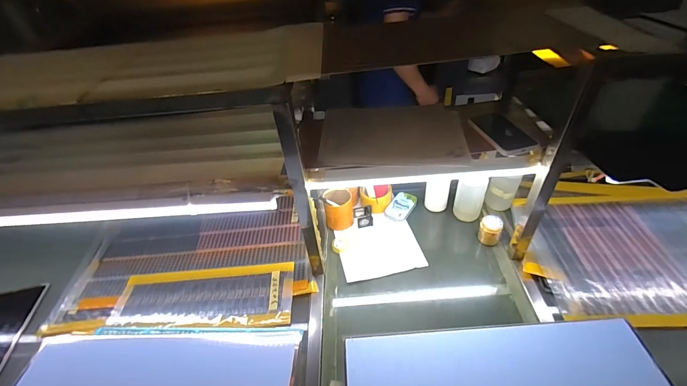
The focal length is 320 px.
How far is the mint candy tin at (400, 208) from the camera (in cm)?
96.7
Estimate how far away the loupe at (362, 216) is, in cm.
94.3
